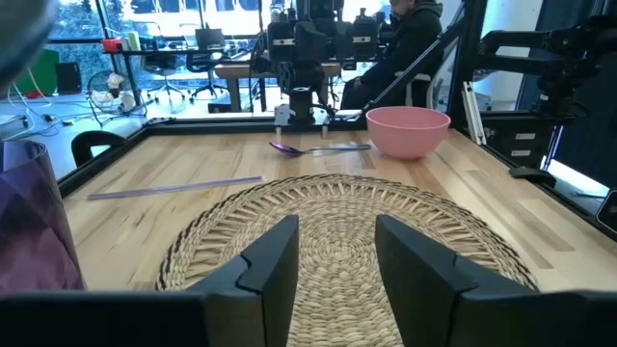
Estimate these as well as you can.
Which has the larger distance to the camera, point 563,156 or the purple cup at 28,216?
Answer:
Point 563,156
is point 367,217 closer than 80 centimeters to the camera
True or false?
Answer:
True
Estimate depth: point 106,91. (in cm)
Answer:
About 429.2 centimeters
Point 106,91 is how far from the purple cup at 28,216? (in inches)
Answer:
About 197.1 inches
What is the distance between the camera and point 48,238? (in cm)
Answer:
About 23.1 centimeters
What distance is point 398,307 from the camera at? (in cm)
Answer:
About 8.7 centimeters
